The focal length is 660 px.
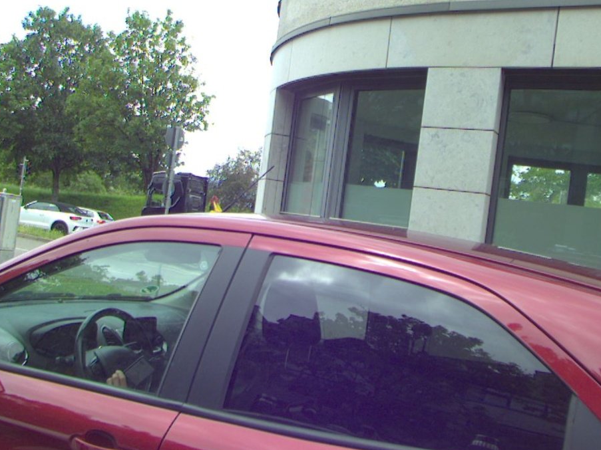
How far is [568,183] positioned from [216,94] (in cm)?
3123

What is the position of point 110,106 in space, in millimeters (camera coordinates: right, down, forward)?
(-9285, -5556, 31279)

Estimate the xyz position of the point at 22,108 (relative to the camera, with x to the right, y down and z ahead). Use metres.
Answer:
(-16.27, -6.56, 37.25)

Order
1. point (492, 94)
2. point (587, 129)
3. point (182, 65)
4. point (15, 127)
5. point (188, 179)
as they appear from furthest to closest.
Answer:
point (15, 127), point (182, 65), point (188, 179), point (587, 129), point (492, 94)

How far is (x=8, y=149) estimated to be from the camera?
4039 centimetres

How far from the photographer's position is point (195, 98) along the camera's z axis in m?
32.7

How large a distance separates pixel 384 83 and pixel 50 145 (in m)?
37.0

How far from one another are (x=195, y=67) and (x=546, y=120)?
96.3 ft

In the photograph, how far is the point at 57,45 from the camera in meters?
39.6

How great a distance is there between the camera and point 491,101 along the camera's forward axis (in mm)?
5439

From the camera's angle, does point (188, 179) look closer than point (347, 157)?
No

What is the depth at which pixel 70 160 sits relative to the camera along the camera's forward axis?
146ft

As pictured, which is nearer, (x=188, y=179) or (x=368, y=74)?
(x=368, y=74)

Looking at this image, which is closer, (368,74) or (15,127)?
(368,74)

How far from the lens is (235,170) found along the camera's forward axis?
130ft

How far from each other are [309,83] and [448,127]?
1.98m

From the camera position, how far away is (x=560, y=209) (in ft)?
17.8

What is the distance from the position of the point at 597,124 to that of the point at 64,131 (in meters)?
36.5

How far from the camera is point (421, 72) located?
5.93m

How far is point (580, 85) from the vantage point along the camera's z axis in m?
5.35

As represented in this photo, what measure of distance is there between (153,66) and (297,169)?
25899mm

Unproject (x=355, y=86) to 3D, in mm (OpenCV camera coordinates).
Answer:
(525, -1310, 6444)

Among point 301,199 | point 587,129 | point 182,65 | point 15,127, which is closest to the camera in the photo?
point 301,199
